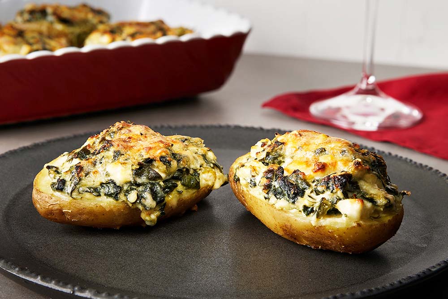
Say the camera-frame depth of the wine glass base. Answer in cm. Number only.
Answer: 67.6
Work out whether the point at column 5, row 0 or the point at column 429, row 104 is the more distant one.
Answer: point at column 5, row 0
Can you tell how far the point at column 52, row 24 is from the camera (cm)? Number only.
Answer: 78.0
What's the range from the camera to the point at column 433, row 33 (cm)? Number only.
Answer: 86.6
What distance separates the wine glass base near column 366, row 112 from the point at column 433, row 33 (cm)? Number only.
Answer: 22.4
